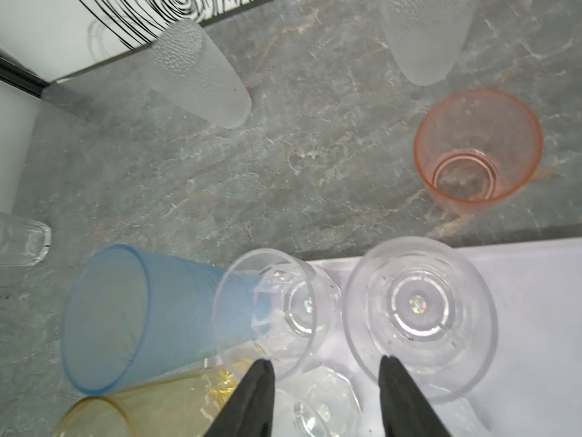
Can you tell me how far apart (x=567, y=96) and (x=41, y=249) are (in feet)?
2.352

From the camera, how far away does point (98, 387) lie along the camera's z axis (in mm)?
179

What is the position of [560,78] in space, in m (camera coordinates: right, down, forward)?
(0.231, -0.112, 0.211)

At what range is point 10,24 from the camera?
56.6 cm

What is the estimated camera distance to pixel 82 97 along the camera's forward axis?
1.854ft

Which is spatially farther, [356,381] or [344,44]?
[344,44]

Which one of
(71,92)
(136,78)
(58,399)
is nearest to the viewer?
(58,399)

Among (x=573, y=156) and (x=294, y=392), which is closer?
(x=573, y=156)

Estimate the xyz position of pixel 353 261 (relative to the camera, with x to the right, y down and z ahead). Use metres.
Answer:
(0.060, 0.038, 0.258)

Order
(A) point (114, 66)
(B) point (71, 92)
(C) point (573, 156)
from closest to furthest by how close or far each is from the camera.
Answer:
(C) point (573, 156), (A) point (114, 66), (B) point (71, 92)

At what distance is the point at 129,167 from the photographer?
0.458 metres

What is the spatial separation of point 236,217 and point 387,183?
180 millimetres

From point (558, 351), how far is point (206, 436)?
9.56 inches

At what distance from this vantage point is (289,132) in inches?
13.09

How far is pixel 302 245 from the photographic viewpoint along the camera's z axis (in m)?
0.297

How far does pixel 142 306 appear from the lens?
0.580 ft

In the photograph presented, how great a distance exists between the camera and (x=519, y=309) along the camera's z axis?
19.5cm

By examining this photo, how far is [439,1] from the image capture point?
0.202 m

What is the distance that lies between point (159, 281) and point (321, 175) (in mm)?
181

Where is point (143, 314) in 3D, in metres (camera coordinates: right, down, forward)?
(-0.084, 0.051, 0.175)

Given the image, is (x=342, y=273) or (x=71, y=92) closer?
(x=342, y=273)

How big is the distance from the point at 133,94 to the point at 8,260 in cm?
30.6

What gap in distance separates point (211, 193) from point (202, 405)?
0.733ft
